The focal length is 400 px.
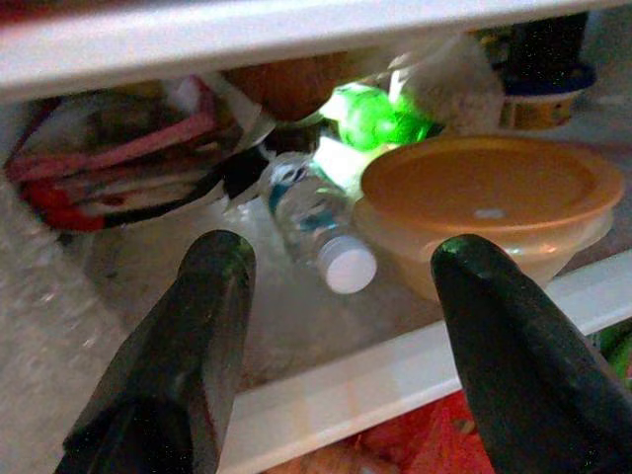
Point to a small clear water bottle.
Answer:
(305, 210)

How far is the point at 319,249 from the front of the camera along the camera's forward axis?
8.65 inches

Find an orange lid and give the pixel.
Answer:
(489, 194)

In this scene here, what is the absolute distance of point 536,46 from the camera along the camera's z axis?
1.322 ft

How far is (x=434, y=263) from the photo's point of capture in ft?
0.34

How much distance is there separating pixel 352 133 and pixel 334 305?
0.878 ft

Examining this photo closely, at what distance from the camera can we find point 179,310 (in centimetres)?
6.7

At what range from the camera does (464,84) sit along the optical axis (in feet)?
1.23

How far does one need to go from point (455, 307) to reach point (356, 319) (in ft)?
0.44

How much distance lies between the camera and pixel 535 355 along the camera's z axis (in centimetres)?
6.1

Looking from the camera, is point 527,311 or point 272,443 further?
point 272,443

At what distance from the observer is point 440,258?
9.9 centimetres

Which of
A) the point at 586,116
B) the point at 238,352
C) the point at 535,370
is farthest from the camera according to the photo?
the point at 586,116

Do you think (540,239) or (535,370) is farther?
(540,239)

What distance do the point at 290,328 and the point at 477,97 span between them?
28.7 cm

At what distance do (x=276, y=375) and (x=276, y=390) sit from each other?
1.1 centimetres

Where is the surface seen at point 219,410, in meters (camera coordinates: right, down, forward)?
(-0.017, 0.031, 0.069)

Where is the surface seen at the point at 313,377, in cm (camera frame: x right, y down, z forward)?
(-0.3, 6.9, 19.1)

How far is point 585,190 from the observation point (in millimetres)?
199
